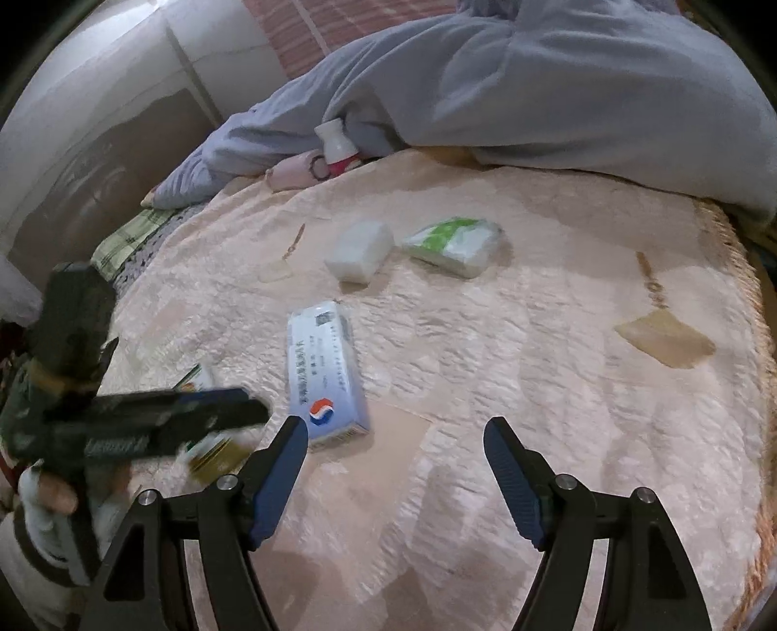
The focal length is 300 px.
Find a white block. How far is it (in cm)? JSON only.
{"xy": [360, 250], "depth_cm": 24.4}
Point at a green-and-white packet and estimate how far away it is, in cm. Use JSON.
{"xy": [454, 245], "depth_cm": 21.6}
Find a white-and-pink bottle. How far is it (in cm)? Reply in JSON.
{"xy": [335, 146], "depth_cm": 35.0}
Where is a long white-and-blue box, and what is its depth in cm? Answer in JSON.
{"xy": [326, 374], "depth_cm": 19.2}
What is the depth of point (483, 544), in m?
0.112
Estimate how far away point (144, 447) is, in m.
0.095
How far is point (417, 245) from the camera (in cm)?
23.9
